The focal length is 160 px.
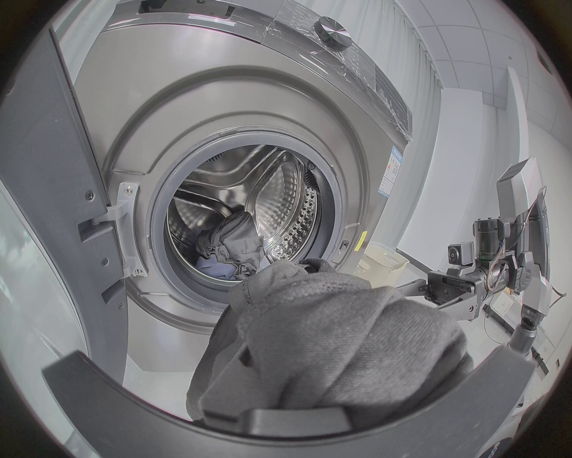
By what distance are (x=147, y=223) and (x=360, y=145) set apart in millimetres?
334

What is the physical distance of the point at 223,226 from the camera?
16.40 inches

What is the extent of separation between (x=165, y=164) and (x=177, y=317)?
0.254 meters

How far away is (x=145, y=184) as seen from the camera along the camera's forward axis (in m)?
0.131

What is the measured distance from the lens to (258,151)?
44.7cm

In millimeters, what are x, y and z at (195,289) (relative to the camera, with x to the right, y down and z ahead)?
(-157, 106, 235)

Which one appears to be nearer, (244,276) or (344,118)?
(344,118)

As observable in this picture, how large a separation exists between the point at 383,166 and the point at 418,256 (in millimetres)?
2433

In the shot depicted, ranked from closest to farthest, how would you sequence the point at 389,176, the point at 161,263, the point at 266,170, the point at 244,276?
1. the point at 161,263
2. the point at 389,176
3. the point at 244,276
4. the point at 266,170

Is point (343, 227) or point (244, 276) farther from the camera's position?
point (244, 276)

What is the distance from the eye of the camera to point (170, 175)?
14.0 cm

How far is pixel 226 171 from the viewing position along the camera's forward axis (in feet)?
1.381

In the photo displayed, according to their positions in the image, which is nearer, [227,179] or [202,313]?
[202,313]

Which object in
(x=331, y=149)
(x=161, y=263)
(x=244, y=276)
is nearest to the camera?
(x=161, y=263)

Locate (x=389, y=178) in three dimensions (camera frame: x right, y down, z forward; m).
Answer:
(0.238, -0.116, 0.303)

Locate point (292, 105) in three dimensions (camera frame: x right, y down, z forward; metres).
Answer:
(0.008, -0.156, 0.163)

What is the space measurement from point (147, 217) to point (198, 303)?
16.5 cm

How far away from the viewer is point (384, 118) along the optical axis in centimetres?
21.9

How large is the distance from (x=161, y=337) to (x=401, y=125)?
0.655m

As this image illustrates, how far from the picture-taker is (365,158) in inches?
9.70

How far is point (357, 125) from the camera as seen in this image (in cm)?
20.7

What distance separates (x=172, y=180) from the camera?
0.142 metres

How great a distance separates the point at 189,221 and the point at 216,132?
1.246 feet
